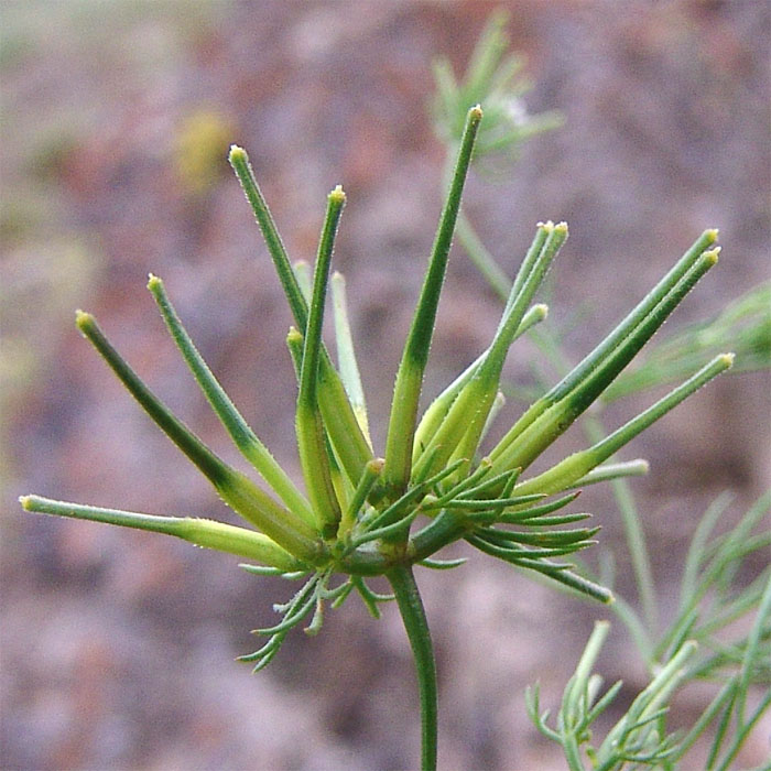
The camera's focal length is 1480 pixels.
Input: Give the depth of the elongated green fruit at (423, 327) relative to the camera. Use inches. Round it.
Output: 3 in
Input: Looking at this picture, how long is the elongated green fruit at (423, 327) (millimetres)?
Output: 19 mm
